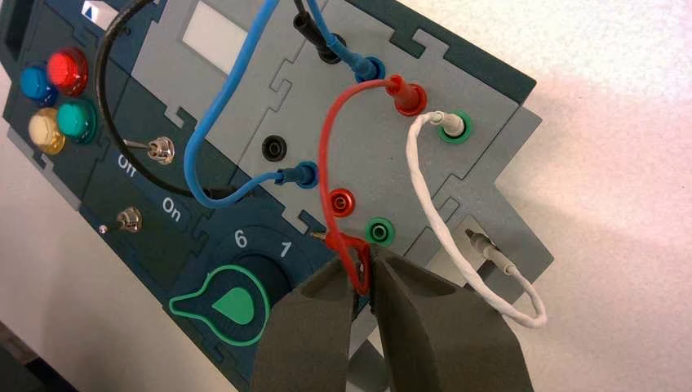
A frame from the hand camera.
[request] What's the range from the camera to the point at (616, 42)? Report lengths in metres. Digits only.
[reply] 0.192
[request] Camera-to-point at (520, 269) range? Report lengths in metres. Digits only.
[reply] 0.141
[request] Give a pixel on a green socket, and its distance along the optical axis in metres.
[reply] (378, 231), 0.163 m
